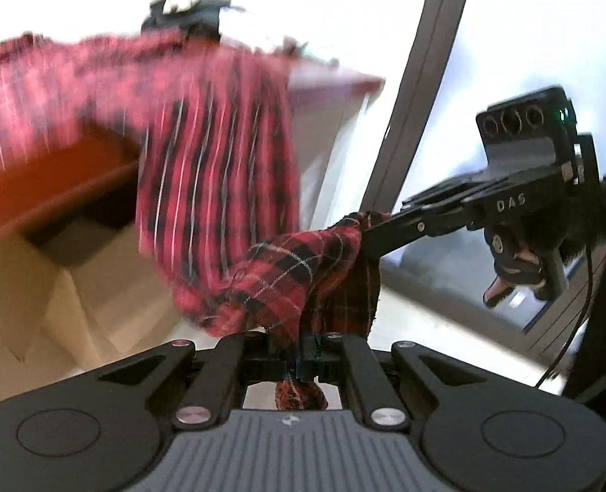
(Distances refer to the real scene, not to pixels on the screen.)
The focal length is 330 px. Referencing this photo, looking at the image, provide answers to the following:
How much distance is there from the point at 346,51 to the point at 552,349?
140.3cm

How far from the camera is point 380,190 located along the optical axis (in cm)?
104.4

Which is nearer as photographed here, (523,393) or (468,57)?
(523,393)

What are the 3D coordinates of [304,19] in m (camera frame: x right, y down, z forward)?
(0.006, -0.629, 0.781)

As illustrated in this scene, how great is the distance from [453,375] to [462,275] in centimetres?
123.4

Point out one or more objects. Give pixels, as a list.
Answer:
- open brown cardboard box (57, 279)
- red-and-black plaid flannel garment (221, 190)

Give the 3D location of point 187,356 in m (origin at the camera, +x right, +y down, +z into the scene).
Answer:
(-0.033, 0.032, 0.090)

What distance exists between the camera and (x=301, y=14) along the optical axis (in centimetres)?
78.4

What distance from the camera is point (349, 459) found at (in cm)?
4.9

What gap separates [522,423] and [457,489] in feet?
0.08

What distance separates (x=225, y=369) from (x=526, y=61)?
104.3 centimetres

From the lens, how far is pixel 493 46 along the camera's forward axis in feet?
2.29

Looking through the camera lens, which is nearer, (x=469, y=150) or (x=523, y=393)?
(x=523, y=393)

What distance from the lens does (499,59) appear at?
28.03 inches

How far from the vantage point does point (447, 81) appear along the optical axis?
0.81 metres

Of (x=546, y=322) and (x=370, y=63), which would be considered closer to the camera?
(x=370, y=63)

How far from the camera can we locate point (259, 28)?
681 millimetres

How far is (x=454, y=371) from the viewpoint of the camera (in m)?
0.08
